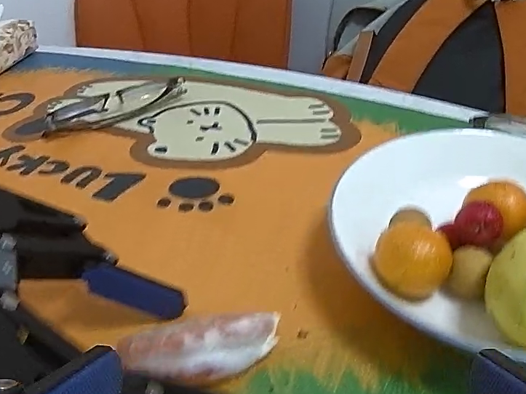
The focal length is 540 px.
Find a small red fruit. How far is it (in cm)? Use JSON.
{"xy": [479, 222], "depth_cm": 26.6}
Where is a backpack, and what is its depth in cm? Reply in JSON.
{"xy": [454, 44], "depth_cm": 69.7}
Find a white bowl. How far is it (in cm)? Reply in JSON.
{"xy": [430, 172], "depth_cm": 34.5}
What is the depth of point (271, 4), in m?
1.02
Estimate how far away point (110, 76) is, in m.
0.58
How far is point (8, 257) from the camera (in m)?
0.19
